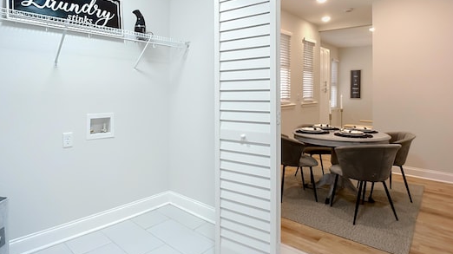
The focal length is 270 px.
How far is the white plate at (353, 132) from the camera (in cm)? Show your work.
Endpoints: (337, 132), (365, 133)
Real size ≈ 35.3 cm
Size in pixels = √((365 - 337)² + (133 - 132)²) = 28 px
Depth = focal length × real size / size in pixels = 270 × 35.3 / 28 = 340.4 cm
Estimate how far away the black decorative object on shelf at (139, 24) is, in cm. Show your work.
Endpoints: (138, 9), (141, 40)
Real size ≈ 31.0 cm
Size in pixels = √((141 - 138)² + (40 - 9)²) = 31 px
Depth = focal length × real size / size in pixels = 270 × 31.0 / 31 = 270.0 cm
